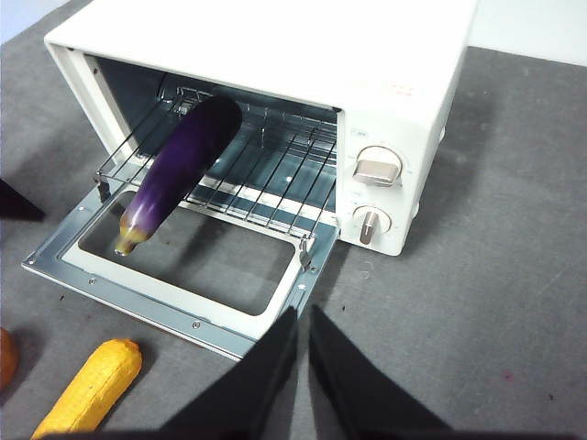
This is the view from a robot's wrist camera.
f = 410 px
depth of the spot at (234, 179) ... 517 mm
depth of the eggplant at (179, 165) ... 426 mm
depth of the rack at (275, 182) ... 509 mm
